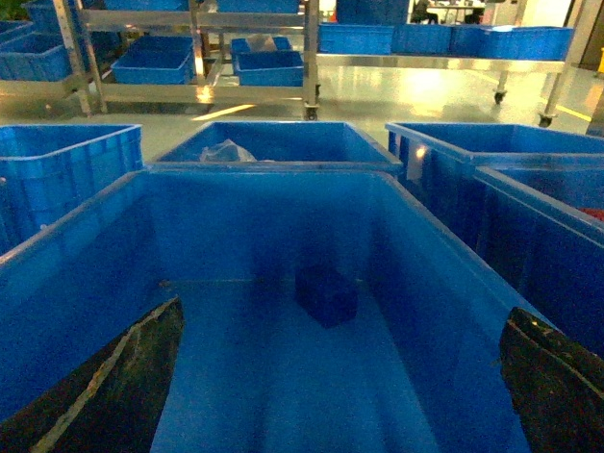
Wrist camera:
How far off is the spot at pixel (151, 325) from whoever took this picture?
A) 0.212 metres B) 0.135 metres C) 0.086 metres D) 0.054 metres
C

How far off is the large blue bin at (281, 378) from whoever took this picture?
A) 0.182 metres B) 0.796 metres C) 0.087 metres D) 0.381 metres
D

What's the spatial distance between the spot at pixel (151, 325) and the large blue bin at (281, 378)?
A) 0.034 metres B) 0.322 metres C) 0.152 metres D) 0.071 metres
B

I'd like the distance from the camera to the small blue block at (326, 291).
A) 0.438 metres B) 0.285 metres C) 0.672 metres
A

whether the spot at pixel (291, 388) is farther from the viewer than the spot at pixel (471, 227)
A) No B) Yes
A

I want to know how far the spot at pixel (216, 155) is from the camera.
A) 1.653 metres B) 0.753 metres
B

